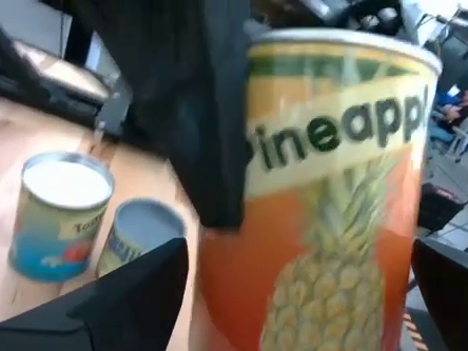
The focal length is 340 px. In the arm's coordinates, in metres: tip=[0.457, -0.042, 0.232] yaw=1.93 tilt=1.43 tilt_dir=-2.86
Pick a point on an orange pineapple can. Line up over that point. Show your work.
Orange pineapple can: pixel (329, 211)
Going straight down, the gripper lands at: (306, 250)
Error right in the picture ≈ -0.012 m (as if seen from straight overhead; perspective puts the point's pixel right of the landing spot)
Error up in the picture ≈ -0.020 m (as if seen from straight overhead; perspective puts the point's pixel above the landing spot)
Picture right, in the arm's axes = (cos(yaw), sin(yaw)) = (cos(1.93), sin(1.93)) = (-0.352, 0.936)
Picture up, in the arm's axes = (-sin(yaw), cos(yaw)) = (-0.936, -0.352)
Move = error right * picture right + error up * picture up = -0.012 * (-0.352, 0.936) + (-0.020) * (-0.936, -0.352) = (0.023, -0.004) m
Goal = tip + move = (0.457, -0.042) + (0.023, -0.004) = (0.480, -0.046) m
Length of the move = sqrt(0.023^2 + (-0.004)^2) = 0.023 m
Lined up to begin with (within 0.02 m)? 0.023 >= 0.02, so no
